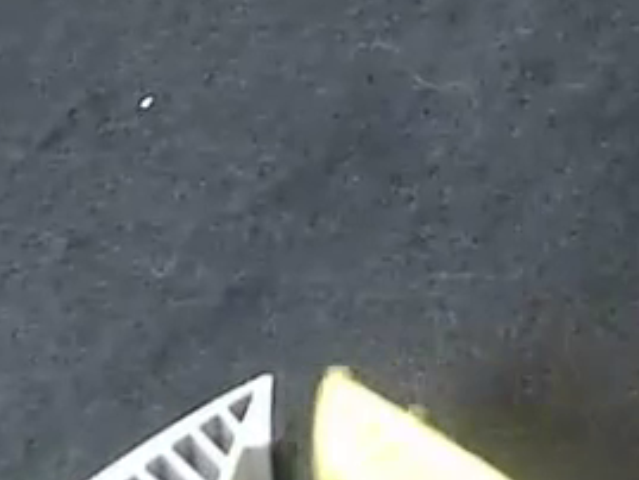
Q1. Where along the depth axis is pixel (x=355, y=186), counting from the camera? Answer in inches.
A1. I'd estimate 6 in.

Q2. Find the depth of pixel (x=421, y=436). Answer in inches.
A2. 5 in.

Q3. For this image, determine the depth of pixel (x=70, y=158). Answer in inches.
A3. Roughly 7 in.

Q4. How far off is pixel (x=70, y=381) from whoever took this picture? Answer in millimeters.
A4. Around 167 mm.

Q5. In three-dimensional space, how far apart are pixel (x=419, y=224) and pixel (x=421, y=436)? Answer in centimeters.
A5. Roughly 5 cm in a straight line.

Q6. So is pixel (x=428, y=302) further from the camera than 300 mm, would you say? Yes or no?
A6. no

